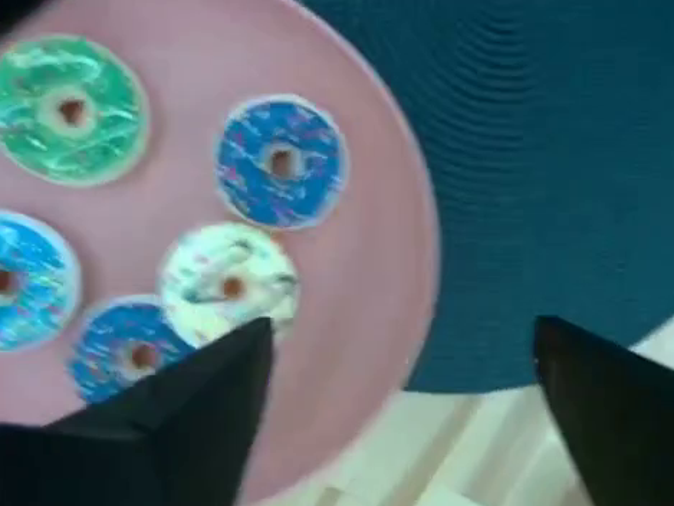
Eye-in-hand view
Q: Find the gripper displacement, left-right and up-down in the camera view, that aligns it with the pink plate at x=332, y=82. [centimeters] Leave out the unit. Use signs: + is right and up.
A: -2.2, 5.8
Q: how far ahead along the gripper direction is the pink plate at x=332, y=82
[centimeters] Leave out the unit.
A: 8.1
